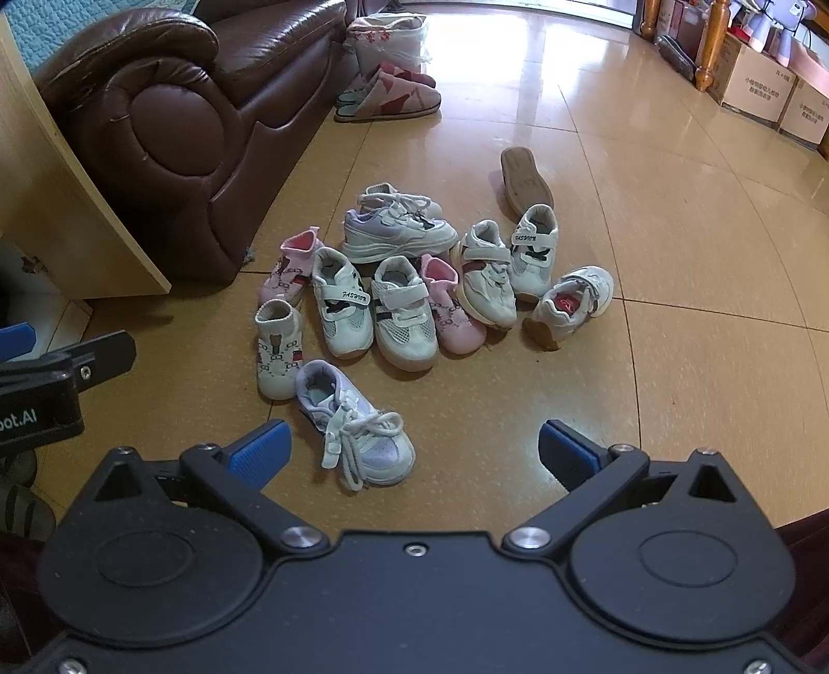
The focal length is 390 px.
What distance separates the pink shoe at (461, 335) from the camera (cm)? In camera coordinates, the pink shoe at (461, 335) has a depth of 50.0 centimetres.
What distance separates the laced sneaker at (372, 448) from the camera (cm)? In camera coordinates, the laced sneaker at (372, 448) has a depth of 41.9 centimetres.
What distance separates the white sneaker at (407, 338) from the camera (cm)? In camera coordinates, the white sneaker at (407, 338) has a depth of 48.1 centimetres.
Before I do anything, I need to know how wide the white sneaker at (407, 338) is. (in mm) To grasp the white sneaker at (407, 338), the gripper must open about 71 millimetres.
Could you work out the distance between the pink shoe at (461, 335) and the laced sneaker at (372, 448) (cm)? Measured in 3D, the distance from the pink shoe at (461, 335) to the laced sneaker at (372, 448) is 18.3 centimetres.
